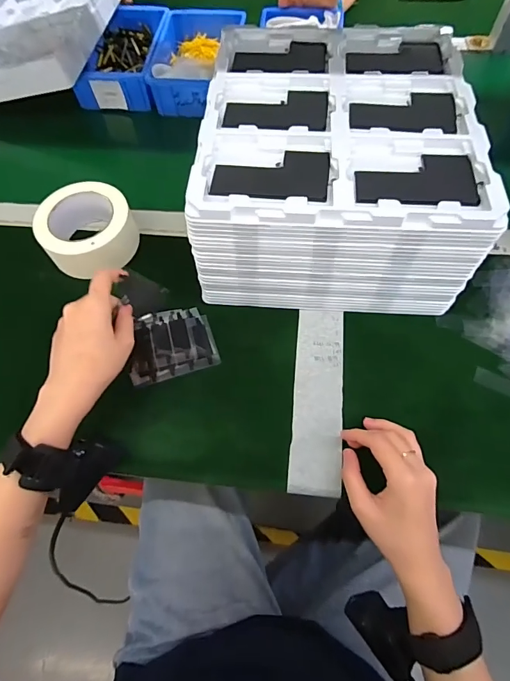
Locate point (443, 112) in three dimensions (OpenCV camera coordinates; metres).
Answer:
(0.193, -0.235, 0.409)

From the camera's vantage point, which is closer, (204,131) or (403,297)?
(204,131)

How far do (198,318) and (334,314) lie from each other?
0.514 ft

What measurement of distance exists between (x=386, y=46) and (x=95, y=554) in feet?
3.821

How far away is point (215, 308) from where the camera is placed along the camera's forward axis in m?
0.465

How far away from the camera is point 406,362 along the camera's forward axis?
43.2 centimetres

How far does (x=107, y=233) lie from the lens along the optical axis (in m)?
0.454

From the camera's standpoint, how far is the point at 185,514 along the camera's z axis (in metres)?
0.498

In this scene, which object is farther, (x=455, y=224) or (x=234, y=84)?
(x=234, y=84)

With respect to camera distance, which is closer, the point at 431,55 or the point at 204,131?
the point at 204,131

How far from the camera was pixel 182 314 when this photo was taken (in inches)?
18.08

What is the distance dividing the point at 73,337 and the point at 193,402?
0.133 metres

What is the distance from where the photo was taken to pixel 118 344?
0.366 m

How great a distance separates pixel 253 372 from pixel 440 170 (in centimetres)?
26.6

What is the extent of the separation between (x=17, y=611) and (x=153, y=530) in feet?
2.652

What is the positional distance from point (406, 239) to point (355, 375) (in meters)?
0.147

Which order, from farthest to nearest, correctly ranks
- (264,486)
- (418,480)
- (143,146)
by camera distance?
1. (143,146)
2. (264,486)
3. (418,480)

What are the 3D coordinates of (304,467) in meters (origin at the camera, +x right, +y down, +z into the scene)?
(0.047, 0.121, 0.385)

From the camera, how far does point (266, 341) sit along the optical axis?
44.7cm

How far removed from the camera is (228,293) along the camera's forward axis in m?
0.439

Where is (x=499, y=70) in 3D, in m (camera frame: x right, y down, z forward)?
(0.420, -0.464, 0.683)

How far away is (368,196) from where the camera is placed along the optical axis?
1.169 ft

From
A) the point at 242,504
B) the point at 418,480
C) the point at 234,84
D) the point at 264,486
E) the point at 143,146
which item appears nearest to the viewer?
the point at 418,480
